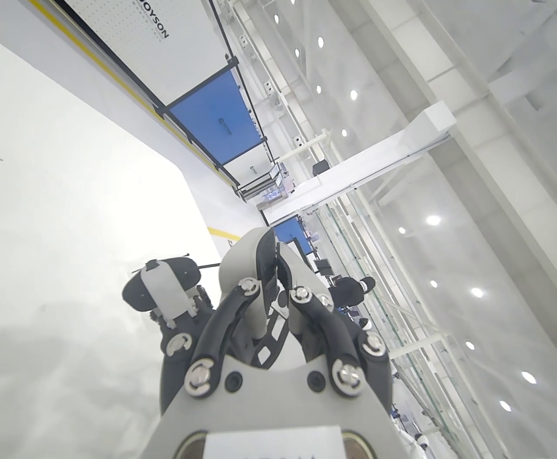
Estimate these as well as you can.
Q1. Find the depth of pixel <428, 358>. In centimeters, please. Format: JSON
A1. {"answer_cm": 395.5}

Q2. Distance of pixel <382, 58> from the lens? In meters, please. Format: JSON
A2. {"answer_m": 2.545}

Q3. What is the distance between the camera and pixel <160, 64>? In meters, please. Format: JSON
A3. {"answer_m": 1.724}

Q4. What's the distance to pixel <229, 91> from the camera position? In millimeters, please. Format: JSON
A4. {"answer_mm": 2163}

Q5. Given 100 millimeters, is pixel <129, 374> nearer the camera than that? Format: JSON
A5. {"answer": false}

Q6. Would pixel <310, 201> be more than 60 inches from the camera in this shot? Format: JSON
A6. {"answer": true}

